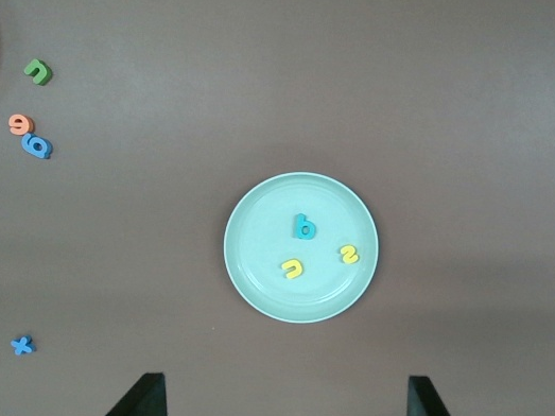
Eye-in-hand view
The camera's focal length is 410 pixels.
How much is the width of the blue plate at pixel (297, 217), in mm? The blue plate at pixel (297, 217): about 199 mm.
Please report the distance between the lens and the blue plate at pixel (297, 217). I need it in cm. The depth is 54.0 cm.
